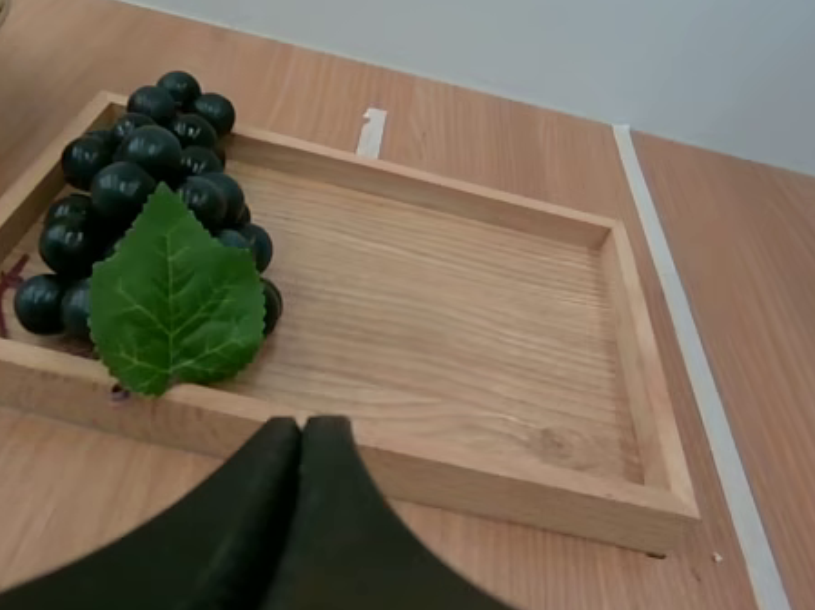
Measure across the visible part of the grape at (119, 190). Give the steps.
Physical size ≈ 1.9 cm
Edges: (100, 214), (139, 167)
Apparent size = √((139 − 100)² + (214 − 167)²) = 61 px
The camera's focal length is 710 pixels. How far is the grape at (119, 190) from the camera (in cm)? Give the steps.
Distance = focal length × physical size / apparent size = 710 × 1.9 / 61 = 22.1 cm
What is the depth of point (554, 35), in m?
0.446
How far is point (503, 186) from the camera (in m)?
0.392
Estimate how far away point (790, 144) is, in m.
0.478
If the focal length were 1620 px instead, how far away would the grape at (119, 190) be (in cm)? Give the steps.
Distance = focal length × physical size / apparent size = 1620 × 1.9 / 61 = 50.5 cm
